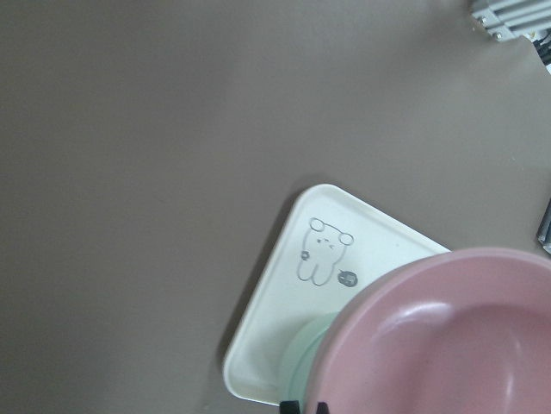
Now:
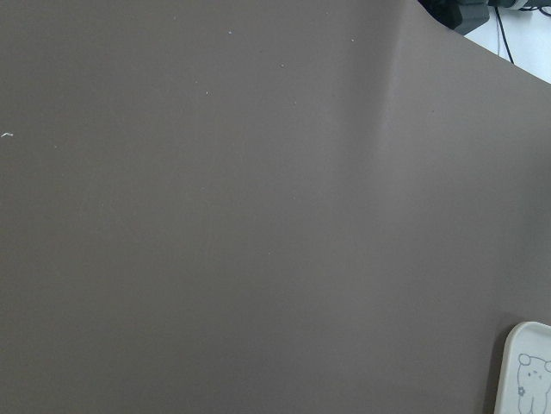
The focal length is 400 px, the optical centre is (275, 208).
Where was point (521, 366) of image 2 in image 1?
[311, 230]
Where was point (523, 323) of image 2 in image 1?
[319, 185]
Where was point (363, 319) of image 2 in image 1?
[113, 129]
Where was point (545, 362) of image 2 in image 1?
[341, 233]
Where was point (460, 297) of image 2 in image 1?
[252, 139]
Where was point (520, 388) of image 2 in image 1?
[304, 252]
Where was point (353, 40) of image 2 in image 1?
out of view
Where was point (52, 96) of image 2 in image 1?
out of view
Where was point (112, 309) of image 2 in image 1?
out of view
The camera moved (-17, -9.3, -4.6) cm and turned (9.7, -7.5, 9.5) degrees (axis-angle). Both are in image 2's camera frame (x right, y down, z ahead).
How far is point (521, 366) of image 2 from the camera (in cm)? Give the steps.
Same point in image 1: (311, 230)
Lens distortion: small
Corrected for the turn = (311, 230) rotated by (-9.7, 7.5, -9.5) degrees = (375, 289)
Disparity in x = 375 - 521 = -146 px
Pixels from centre = 375 - 275 = 100 px
Depth = (focal length · move right - pixels from centre · move ahead) / disparity = (400 · (-17) - 100 · (-4.6)) / (-146) = (-6800 - (-460)) / (-146) = -6340 / (-146) = 43.4 cm
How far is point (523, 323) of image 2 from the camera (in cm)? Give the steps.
Same point in image 1: (319, 185)
Lens distortion: small
Corrected for the turn = (319, 185) rotated by (-9.7, 7.5, -9.5) degrees = (374, 241)
Disparity in x = 374 - 523 = -149 px
Pixels from centre = 374 - 275 = 99 px
Depth = (focal length · move right - pixels from centre · move ahead) / disparity = (400 · (-17) - 99 · (-4.6)) / (-149) = (-6800 - (-455.4)) / (-149) = -6344.6 / (-149) = 42.6 cm
